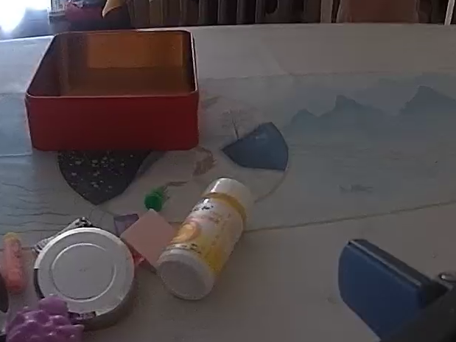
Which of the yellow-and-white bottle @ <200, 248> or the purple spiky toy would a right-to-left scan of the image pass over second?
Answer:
the purple spiky toy
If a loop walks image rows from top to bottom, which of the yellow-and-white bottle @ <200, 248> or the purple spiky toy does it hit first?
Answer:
the yellow-and-white bottle
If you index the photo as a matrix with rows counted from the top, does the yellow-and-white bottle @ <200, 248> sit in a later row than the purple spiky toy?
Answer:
no
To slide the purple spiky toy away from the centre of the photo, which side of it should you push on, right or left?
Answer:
right
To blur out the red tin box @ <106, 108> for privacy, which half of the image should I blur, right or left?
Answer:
left
